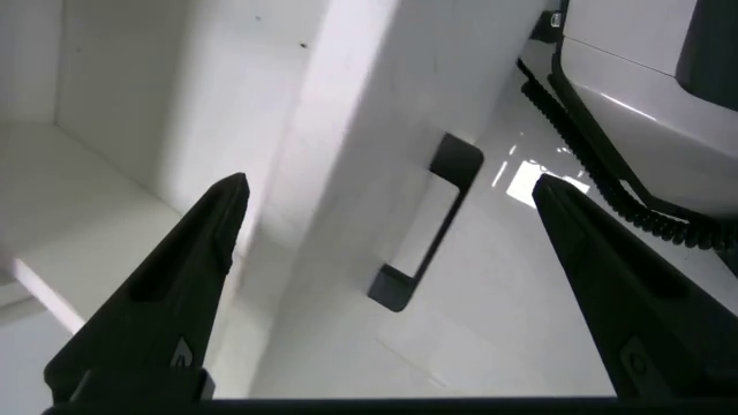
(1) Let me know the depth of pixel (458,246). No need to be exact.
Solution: 61 centimetres
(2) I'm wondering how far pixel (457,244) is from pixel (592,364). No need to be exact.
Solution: 27 centimetres
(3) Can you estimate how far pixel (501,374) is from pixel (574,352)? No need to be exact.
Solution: 12 centimetres
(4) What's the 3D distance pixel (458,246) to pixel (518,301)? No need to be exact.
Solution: 13 centimetres
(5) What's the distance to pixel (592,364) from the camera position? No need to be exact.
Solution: 59 centimetres
